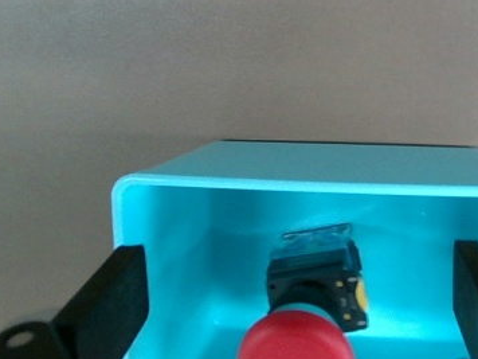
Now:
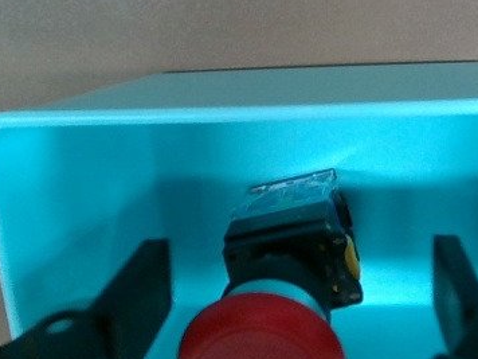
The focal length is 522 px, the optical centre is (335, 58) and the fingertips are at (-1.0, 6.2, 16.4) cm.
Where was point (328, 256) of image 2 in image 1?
[343, 291]
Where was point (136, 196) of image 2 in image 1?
[197, 239]
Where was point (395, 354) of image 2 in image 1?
out of view
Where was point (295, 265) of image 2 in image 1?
[320, 295]
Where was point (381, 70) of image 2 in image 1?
[391, 149]
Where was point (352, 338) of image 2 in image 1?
[358, 357]
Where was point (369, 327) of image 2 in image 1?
[368, 352]
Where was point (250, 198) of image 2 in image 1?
[284, 242]
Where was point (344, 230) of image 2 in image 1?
[356, 272]
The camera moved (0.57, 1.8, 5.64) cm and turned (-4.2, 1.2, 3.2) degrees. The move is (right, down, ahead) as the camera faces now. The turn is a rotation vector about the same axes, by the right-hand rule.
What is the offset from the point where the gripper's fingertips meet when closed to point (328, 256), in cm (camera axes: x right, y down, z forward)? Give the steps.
Match in image 1: (343, 291)
Lens distortion: small
Corrected for the turn = (343, 291) rotated by (4.2, -1.2, -3.2) degrees = (344, 246)
Disparity in x = 344 - 328 = 16 px
Pixels from centre = 344 - 335 = 9 px
Depth = (focal length · move right - pixels from centre · move ahead) / disparity = (522 · 0.57 - 9 · 5.64) / 16 = (297.54 - 50.76) / 16 = 246.78 / 16 = 15.4 cm
Right of the camera = (x - centre x) · depth / focal length = (328 - 335) · 15.4 / 522 = -0.2 cm
Down from the camera = (y - centre y) · depth / focal length = (256 - 58) · 15.4 / 522 = 5.8 cm
From the fingertips = (right, down, depth) - fingertips = (-0.2, 5.8, 15.4) - (-1.0, 6.2, 16.4) = (0.8, -0.4, -1.0) cm
Between the fingers? yes
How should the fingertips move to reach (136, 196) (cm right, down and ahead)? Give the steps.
Match in image 1: (197, 239)
Lens distortion: small
Corrected for the turn = (197, 239) rotated by (4.2, -1.2, -3.2) degrees = (198, 206)
Disparity in x = 198 - 136 = 62 px
Pixels from centre = 198 - 335 = -137 px
Depth = (focal length · move right - pixels from centre · move ahead) / disparity = (522 · 0.57 - (-137) · 5.64) / 62 = (297.54 - (-772.68)) / 62 = 1070.22 / 62 = 17.3 cm
Right of the camera = (x - centre x) · depth / focal length = (136 - 335) · 17.3 / 522 = -6.6 cm
Down from the camera = (y - centre y) · depth / focal length = (196 - 58) · 17.3 / 522 = 4.6 cm
From the fingertips = (right, down, depth) - fingertips = (-6.6, 4.6, 17.3) - (-1.0, 6.2, 16.4) = (-5.6, -1.6, 0.9) cm
Between the fingers? no
